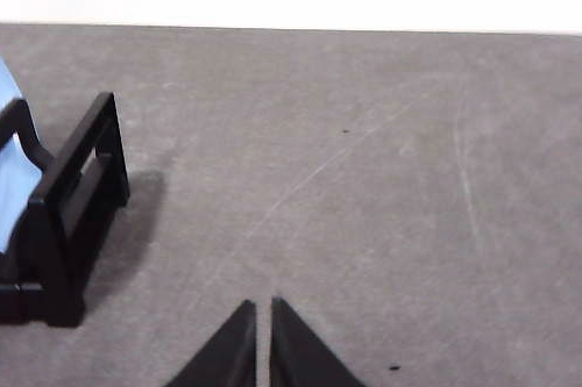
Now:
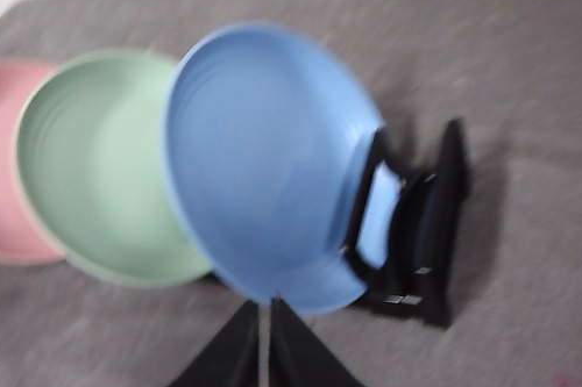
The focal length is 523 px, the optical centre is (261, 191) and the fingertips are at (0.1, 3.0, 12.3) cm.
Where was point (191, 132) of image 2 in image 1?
out of view
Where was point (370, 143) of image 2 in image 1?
[5, 108]
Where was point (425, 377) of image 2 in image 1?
[37, 382]
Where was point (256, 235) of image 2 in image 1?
out of view
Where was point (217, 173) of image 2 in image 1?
out of view
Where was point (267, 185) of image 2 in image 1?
out of view
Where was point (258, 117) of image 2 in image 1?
out of view
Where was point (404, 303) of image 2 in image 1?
[19, 291]
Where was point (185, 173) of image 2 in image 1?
out of view
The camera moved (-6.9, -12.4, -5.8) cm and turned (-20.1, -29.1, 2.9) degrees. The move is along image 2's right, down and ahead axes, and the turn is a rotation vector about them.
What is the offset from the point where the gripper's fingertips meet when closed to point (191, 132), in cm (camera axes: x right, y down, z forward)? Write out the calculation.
Match in image 1: out of view, so can't triangulate
Estimated depth: about 33.8 cm
Right of the camera = (x - centre x) * depth / focal length = (191 - 261) * 33.8 / 523 = -4.5 cm
Down from the camera = (y - centre y) * depth / focal length = (132 - 191) * 33.8 / 523 = -3.8 cm
Offset = (right, down, depth) - fingertips = (-4.5, -3.8, 33.8) - (0.1, 3.0, 12.3) = (-4.6, -6.8, 21.5) cm
Between the fingers? no
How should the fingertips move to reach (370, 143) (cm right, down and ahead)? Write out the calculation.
Match in image 1: (5, 108)
Lens distortion: small
Without the rotation = (5, 108) rotated by (20.1, 29.1, -2.9) degrees = (271, -75)
Disparity in y = -75 - 143 = -218 px
Pixels from centre = -75 - 191 = -266 px
Depth = (focal length * move down - pixels from centre * move ahead) / disparity = (523 * (-12.4) - (-266) * (-5.8)) / (-218) = (-6485.2 - 1542.8) / (-218) = -8028 / (-218) = 36.8 cm
Right of the camera = (x - centre x) * depth / focal length = (370 - 261) * 36.8 / 523 = 7.7 cm
Down from the camera = (y - centre y) * depth / focal length = (143 - 191) * 36.8 / 523 = -3.4 cm
Offset = (right, down, depth) - fingertips = (7.7, -3.4, 36.8) - (0.1, 3.0, 12.3) = (7.6, -6.4, 24.5) cm
Between the fingers? no
